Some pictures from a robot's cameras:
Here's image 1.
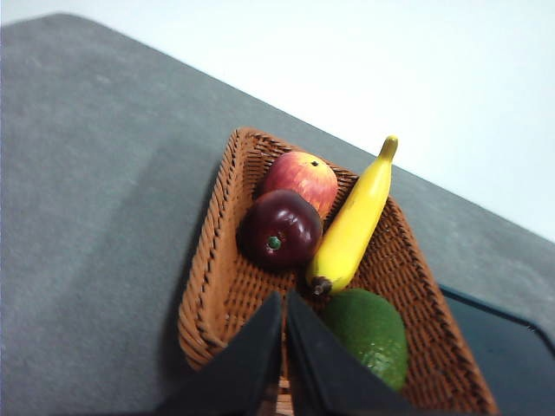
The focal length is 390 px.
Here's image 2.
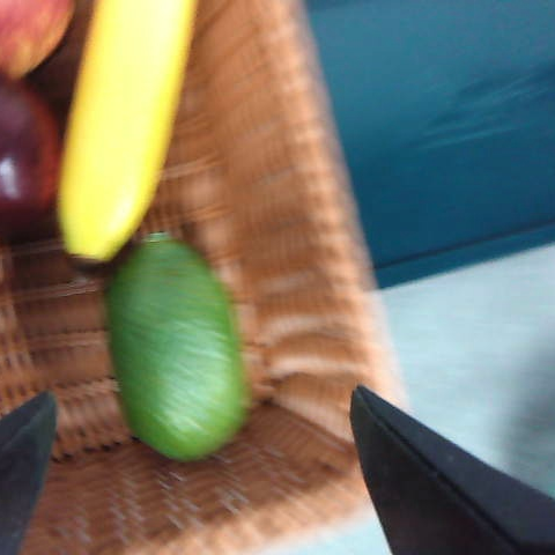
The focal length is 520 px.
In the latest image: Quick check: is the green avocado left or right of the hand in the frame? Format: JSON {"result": "left"}
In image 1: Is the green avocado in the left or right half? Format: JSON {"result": "right"}
